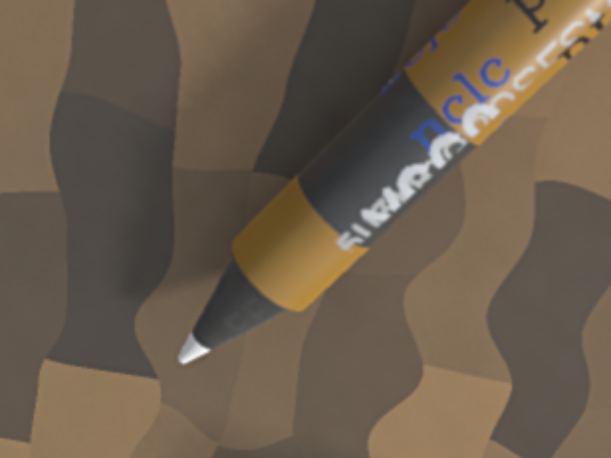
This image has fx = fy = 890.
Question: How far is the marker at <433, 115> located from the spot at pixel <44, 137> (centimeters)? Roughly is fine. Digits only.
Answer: 7

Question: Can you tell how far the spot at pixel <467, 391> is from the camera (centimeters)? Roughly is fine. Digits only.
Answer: 19

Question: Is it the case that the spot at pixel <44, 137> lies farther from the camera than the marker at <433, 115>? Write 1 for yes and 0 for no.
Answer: 1

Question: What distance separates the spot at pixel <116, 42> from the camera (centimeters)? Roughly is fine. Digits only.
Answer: 17

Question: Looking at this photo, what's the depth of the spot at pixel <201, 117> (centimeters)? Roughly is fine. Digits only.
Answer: 17

